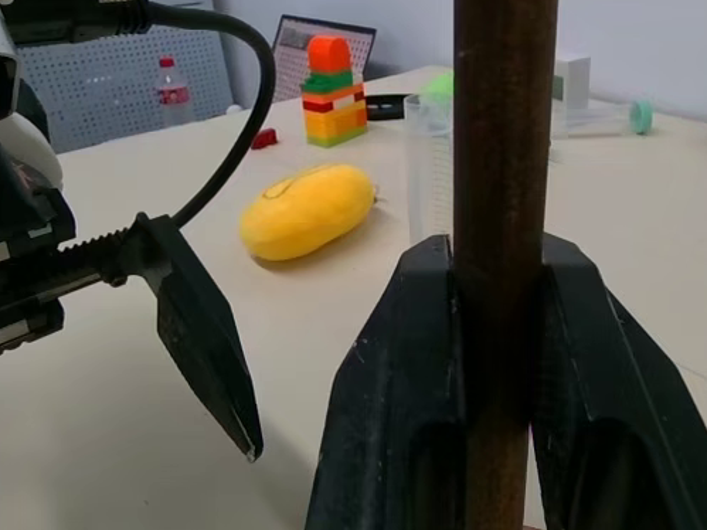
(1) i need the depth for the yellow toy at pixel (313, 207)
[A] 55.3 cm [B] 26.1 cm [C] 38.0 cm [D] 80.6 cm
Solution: C
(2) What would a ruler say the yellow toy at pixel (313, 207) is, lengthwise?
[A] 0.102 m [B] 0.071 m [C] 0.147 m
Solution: A
